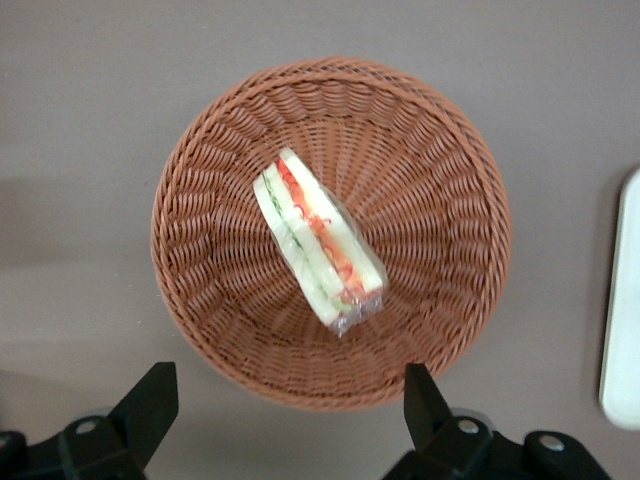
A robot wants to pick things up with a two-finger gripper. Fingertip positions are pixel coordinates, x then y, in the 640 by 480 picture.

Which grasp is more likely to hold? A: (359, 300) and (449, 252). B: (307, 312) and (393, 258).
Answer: B

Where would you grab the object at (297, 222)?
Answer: [[294, 302], [379, 234]]

